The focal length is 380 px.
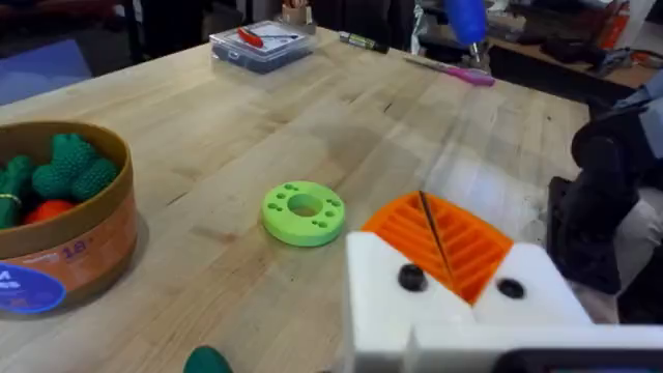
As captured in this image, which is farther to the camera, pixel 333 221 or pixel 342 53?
pixel 342 53

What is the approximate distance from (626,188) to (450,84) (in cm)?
48.2

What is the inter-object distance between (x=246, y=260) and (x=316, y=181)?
15.1cm

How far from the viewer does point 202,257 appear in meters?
0.352

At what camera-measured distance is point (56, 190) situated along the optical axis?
11.49 inches

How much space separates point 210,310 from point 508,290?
26.1 cm

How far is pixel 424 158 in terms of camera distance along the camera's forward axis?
0.553 m

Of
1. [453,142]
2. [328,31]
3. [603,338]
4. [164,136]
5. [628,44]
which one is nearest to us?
[603,338]

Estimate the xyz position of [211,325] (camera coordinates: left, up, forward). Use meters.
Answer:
(0.093, -0.108, 0.300)

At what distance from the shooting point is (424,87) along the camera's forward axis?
0.774 metres

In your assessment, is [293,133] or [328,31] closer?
[293,133]

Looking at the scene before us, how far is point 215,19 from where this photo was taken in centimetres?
232.5

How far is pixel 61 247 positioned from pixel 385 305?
245mm

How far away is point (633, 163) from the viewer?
0.362m

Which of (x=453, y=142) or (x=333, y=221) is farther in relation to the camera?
(x=453, y=142)

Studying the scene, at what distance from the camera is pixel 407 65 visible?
0.865 meters

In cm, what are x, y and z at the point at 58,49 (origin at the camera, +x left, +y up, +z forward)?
(96.7, 50.5, 135.0)

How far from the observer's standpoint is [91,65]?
2.410 meters

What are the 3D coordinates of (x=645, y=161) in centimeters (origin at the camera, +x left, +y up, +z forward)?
(-29.7, 2.7, 35.2)

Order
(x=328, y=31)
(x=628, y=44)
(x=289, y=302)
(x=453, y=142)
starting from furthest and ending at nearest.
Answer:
(x=628, y=44), (x=328, y=31), (x=453, y=142), (x=289, y=302)

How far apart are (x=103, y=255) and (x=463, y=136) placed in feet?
1.769

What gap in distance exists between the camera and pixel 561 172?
22.56 inches

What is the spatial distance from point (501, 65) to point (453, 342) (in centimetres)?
190.6
